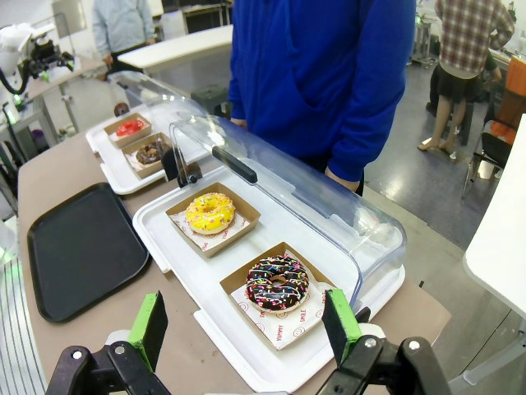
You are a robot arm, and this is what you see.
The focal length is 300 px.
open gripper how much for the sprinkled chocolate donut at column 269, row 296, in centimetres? ~9.3 centimetres
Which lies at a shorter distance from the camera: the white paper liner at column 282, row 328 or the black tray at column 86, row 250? the white paper liner
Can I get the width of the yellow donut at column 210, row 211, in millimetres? ~91 millimetres
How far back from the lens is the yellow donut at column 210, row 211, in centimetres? ~55.3 centimetres
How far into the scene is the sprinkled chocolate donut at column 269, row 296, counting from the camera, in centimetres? ~41.2 centimetres
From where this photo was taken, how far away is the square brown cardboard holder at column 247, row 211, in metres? ~0.561 metres
